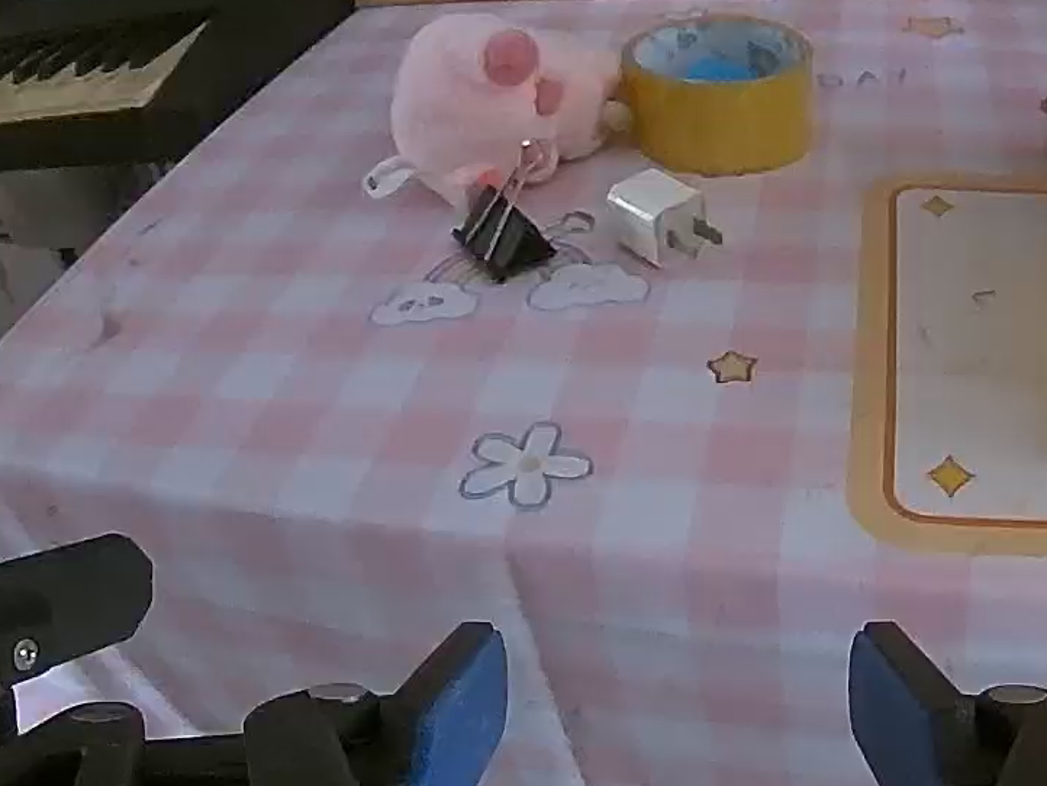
> If the photo is rotated 180 degrees, on which side of the pink plush toy does the white charger plug appear, left or right?
left
> Is a leftward move in the image the correct choice for getting from the yellow tape roll to the pink plush toy?
yes
> Moving the black binder clip only sideways to close the gap with the yellow tape roll, does it go left or right?
right
